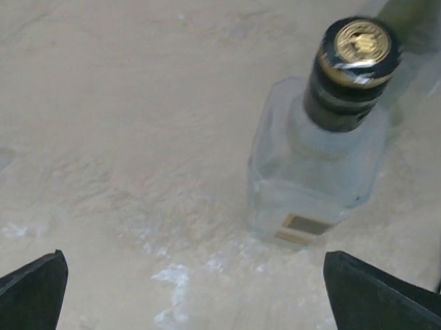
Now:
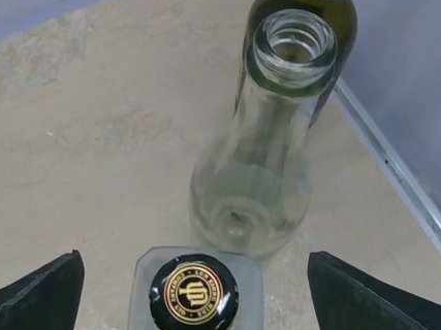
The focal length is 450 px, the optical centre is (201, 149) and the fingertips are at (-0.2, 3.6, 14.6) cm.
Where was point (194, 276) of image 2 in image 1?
[366, 30]
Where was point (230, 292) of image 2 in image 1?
[394, 50]
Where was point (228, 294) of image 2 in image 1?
[392, 51]
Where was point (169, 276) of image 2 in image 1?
[342, 29]
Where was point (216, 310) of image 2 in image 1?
[381, 59]
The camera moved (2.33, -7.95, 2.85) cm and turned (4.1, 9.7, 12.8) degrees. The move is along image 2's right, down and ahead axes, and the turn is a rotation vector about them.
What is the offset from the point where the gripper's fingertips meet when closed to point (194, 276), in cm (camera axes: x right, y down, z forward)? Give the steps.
Match in image 1: (366, 30)
Lens distortion: small
With the camera's turn undone = (366, 30) rotated by (-4.1, -9.7, -12.8) degrees = (258, 44)
Parallax in y = 44 - 276 = -232 px
Pixels from centre = 44 - 149 = -105 px
Depth = (focal length · move down - pixels from centre · move ahead) / parallax = (450 · (-7.95) - (-105) · 2.85) / (-232) = (-3577.5 - (-299.25)) / (-232) = -3278.25 / (-232) = 14.1 cm
Right of the camera = (x - centre x) · depth / focal length = (194 - 201) · 14.1 / 450 = -0.2 cm
Down from the camera = (y - centre y) · depth / focal length = (276 - 149) · 14.1 / 450 = 4.0 cm
From the fingertips = (right, down, depth) - fingertips = (-0.2, 4.0, 14.1) - (-0.2, 3.6, 14.6) = (0.0, 0.4, -0.5) cm
Would closing now pinch that exact spot? yes
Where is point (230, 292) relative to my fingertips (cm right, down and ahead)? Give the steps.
Match in image 1: (394, 50)
Lens distortion: small
With the camera's turn undone = (394, 50) rotated by (-4.1, -9.7, -12.8) degrees = (287, 58)
Parallax in y = 58 - 292 = -234 px
Pixels from centre = 58 - 149 = -91 px
Depth = (focal length · move down - pixels from centre · move ahead) / parallax = (450 · (-7.95) - (-91) · 2.85) / (-234) = (-3577.5 - (-259.35)) / (-234) = -3318.15 / (-234) = 14.2 cm
Right of the camera = (x - centre x) · depth / focal length = (230 - 201) · 14.2 / 450 = 0.9 cm
Down from the camera = (y - centre y) · depth / focal length = (292 - 149) · 14.2 / 450 = 4.5 cm
From the fingertips = (right, down, depth) - fingertips = (0.9, 4.5, 14.2) - (-0.2, 3.6, 14.6) = (1.1, 0.9, -0.4) cm
Would closing now pinch that exact spot? yes
